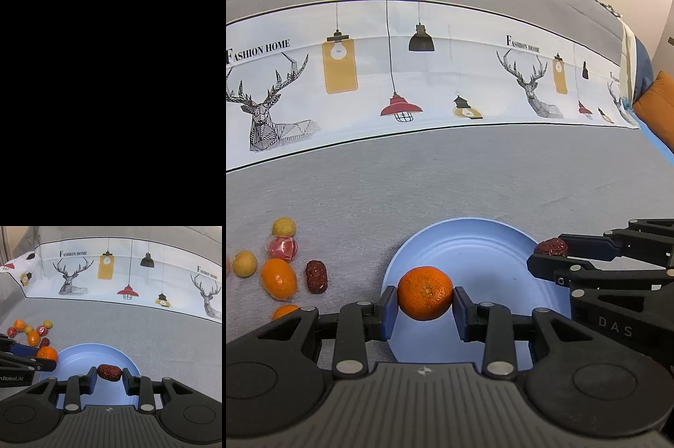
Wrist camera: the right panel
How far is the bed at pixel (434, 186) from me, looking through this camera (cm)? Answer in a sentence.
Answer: The distance from the camera to the bed at pixel (434, 186) is 34.5cm.
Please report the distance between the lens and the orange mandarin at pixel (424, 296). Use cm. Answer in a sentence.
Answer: From the lens, the orange mandarin at pixel (424, 296) is about 14.0cm away.
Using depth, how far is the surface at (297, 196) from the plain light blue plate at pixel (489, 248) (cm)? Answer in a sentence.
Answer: Between the surface at (297, 196) and the plain light blue plate at pixel (489, 248), the distance is 24.7cm.
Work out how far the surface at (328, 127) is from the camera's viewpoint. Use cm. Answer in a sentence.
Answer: Judging by eye, the surface at (328, 127) is 37.2cm from the camera.
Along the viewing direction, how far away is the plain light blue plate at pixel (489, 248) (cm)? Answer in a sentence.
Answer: Seen from the camera, the plain light blue plate at pixel (489, 248) lies at a depth of 29.2cm.
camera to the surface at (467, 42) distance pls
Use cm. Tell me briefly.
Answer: Measured from the camera, the surface at (467, 42) is 46.9cm away.
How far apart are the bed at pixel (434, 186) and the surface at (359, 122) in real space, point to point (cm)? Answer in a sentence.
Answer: The bed at pixel (434, 186) and the surface at (359, 122) sit about 19.1cm from each other.
